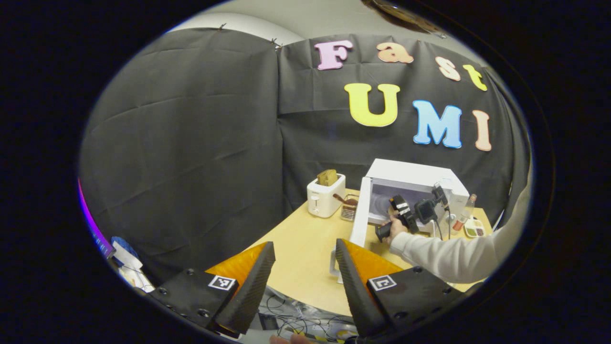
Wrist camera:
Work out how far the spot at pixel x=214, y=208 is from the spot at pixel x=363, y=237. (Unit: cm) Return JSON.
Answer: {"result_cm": 74.4}
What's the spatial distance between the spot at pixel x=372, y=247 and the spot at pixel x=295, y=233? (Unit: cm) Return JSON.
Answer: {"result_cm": 32.0}
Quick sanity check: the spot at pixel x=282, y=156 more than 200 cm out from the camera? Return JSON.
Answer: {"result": false}
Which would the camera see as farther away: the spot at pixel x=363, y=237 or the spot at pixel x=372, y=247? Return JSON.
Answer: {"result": "spot at pixel x=372, y=247"}
